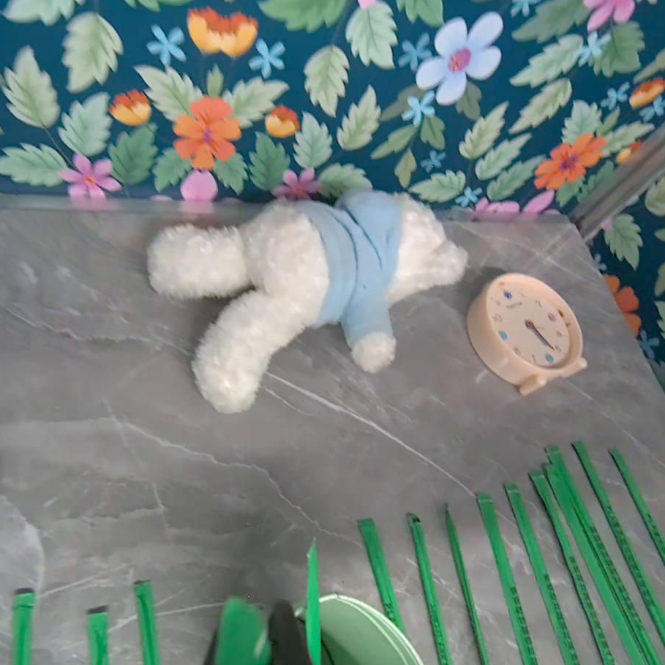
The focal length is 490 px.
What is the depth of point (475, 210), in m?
0.707
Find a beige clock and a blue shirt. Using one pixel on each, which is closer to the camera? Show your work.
Beige clock: pixel (524, 333), depth ≈ 55.9 cm
Blue shirt: pixel (358, 227), depth ≈ 45.8 cm
Depths: 45.8 < 55.9
Closer: blue shirt
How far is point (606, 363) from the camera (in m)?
0.611
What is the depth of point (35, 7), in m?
0.391
